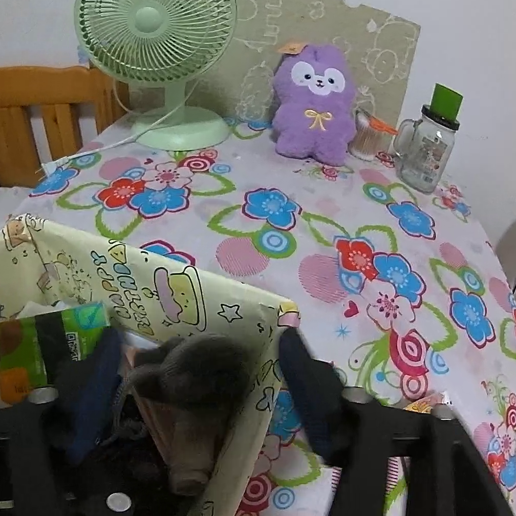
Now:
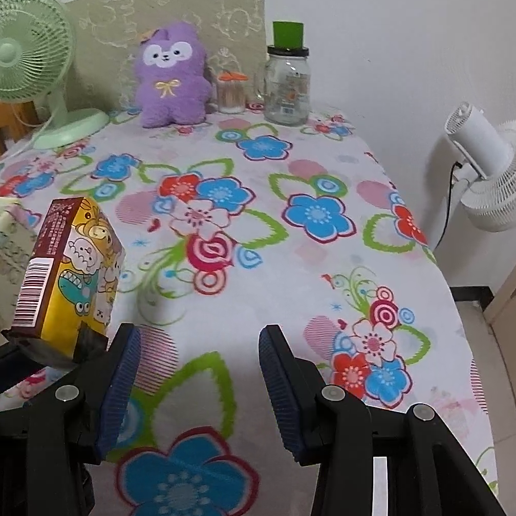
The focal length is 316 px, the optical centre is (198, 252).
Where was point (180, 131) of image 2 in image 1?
[324, 172]
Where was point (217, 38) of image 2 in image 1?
[362, 73]
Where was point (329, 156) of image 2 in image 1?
[464, 243]
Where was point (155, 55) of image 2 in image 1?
[307, 75]
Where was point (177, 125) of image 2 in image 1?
[317, 162]
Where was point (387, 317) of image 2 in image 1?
[513, 420]
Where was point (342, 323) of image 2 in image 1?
[492, 426]
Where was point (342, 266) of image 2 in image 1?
[491, 373]
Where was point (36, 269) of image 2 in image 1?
moved
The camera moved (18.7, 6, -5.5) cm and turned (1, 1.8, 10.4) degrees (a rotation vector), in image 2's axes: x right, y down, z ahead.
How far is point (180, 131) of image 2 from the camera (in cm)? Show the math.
Match in image 1: (324, 172)
Lens distortion: too large to triangulate
Depth: about 51.2 cm
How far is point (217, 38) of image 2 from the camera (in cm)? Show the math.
Match in image 1: (362, 73)
Lens distortion: too large to triangulate
Depth: about 52.9 cm
